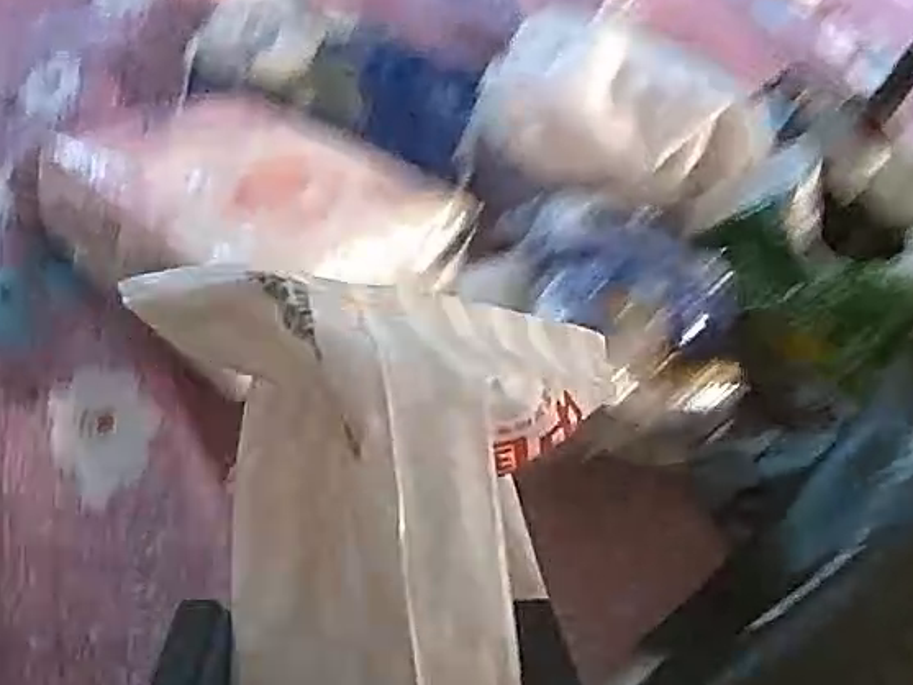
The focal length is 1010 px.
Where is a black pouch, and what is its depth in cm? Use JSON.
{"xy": [861, 639], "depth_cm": 15.3}
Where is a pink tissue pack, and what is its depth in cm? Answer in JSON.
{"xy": [271, 205], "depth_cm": 18.2}
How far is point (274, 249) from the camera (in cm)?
17.1
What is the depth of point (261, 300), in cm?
13.5
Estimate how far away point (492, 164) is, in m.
0.234
